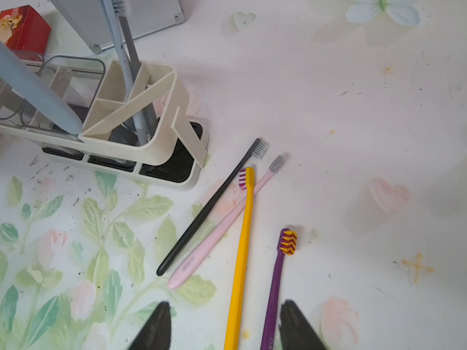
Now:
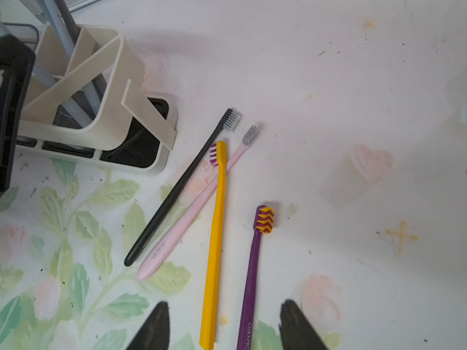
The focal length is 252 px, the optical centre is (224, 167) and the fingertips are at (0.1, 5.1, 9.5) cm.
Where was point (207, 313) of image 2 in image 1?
[231, 326]
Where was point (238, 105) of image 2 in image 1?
[266, 135]
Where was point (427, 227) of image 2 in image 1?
[443, 260]
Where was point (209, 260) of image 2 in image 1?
[234, 276]
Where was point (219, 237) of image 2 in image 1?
[245, 256]
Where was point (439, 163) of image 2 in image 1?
[454, 200]
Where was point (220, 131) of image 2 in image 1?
[249, 158]
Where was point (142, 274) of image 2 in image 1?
[172, 284]
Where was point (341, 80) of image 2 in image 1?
[361, 118]
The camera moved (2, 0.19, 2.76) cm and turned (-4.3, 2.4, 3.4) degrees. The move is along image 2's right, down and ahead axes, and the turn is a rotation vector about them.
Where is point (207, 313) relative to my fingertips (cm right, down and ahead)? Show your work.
Match in image 1: (231, 326)
Lens distortion: small
Without the rotation = (231, 326) rotated by (4.3, -2.4, -3.4) degrees = (229, 300)
Parallax in x = 229 - 207 = 22 px
Pixels from centre = 229 - 224 = 5 px
Depth = (focal length · move right - pixels from centre · move ahead) / parallax = (252 · 2 - 5 · 2.76) / 22 = (504 - 13.8) / 22 = 490.2 / 22 = 22.3 cm
Right of the camera ≈ -1.5 cm
Down from the camera ≈ 12.0 cm
Offset = (right, down, depth) - fingertips = (-1.5, 12.0, 22.3) - (0.1, 5.1, 9.5) = (-1.6, 6.9, 12.8) cm
Would the fingertips close on that exact spot? no
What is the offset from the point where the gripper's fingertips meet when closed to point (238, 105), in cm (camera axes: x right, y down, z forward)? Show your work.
Match in image 1: (266, 135)
Lens distortion: small, but non-square pixels can throw off triangulation
Depth by eye ≈ 28.2 cm
Right of the camera ≈ 1.5 cm
Down from the camera ≈ -6.6 cm
Offset = (right, down, depth) - fingertips = (1.5, -6.6, 28.2) - (0.1, 5.1, 9.5) = (1.4, -11.7, 18.7) cm
Would the fingertips close on that exact spot? no
